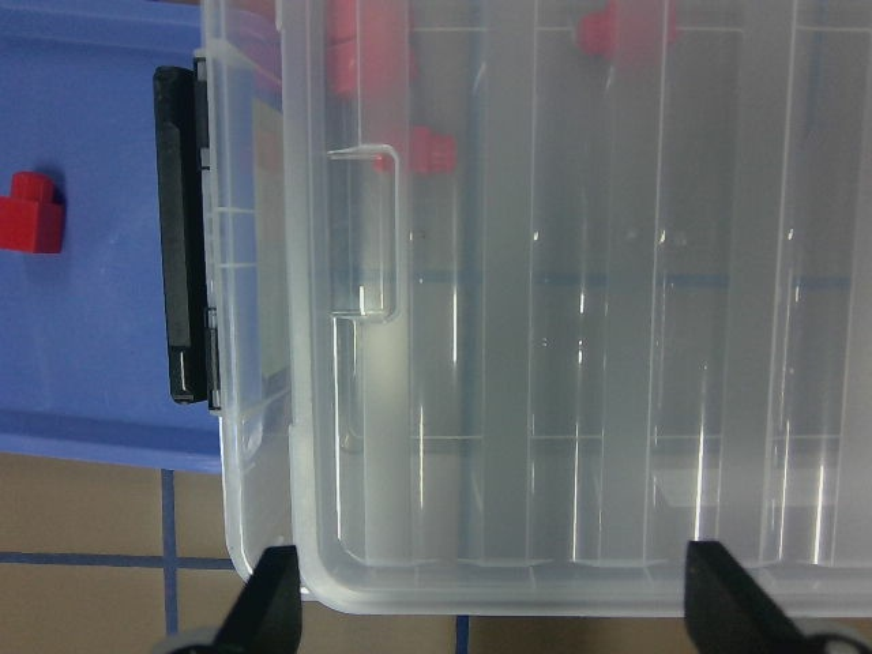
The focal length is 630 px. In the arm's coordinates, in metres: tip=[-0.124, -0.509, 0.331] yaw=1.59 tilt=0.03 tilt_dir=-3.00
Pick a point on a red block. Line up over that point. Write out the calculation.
Red block: pixel (32, 218)
Spot straight below the gripper: (461, 368)
Offset right in the picture ~ -0.304 m
Offset up in the picture ~ 0.119 m
Picture right, in the arm's axes = (cos(yaw), sin(yaw)) = (cos(1.59), sin(1.59)) = (-0.019, 1.000)
Picture up, in the arm's axes = (-sin(yaw), cos(yaw)) = (-1.000, -0.019)
Move = offset right * picture right + offset up * picture up = -0.304 * (-0.019, 1.000) + 0.119 * (-1.000, -0.019) = (-0.113, -0.306) m
New position = tip + move = (-0.124, -0.509) + (-0.113, -0.306) = (-0.237, -0.815) m
Distance to move = sqrt((-0.113)**2 + (-0.306)**2) = 0.326 m
Already lined up (within 0.02 m)? 0.326 >= 0.02, so no
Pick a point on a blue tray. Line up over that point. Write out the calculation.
Blue tray: pixel (83, 344)
Spot straight below the gripper: (461, 368)
Offset right in the picture ~ -0.293 m
Offset up in the picture ~ 0.025 m
Picture right, in the arm's axes = (cos(yaw), sin(yaw)) = (cos(1.59), sin(1.59)) = (-0.019, 1.000)
Picture up, in the arm's axes = (-sin(yaw), cos(yaw)) = (-1.000, -0.019)
Move = offset right * picture right + offset up * picture up = -0.293 * (-0.019, 1.000) + 0.025 * (-1.000, -0.019) = (-0.019, -0.293) m
New position = tip + move = (-0.124, -0.509) + (-0.019, -0.293) = (-0.143, -0.802) m
Distance to move = sqrt((-0.019)**2 + (-0.293)**2) = 0.294 m
Already lined up (within 0.02 m)? 0.294 >= 0.02, so no
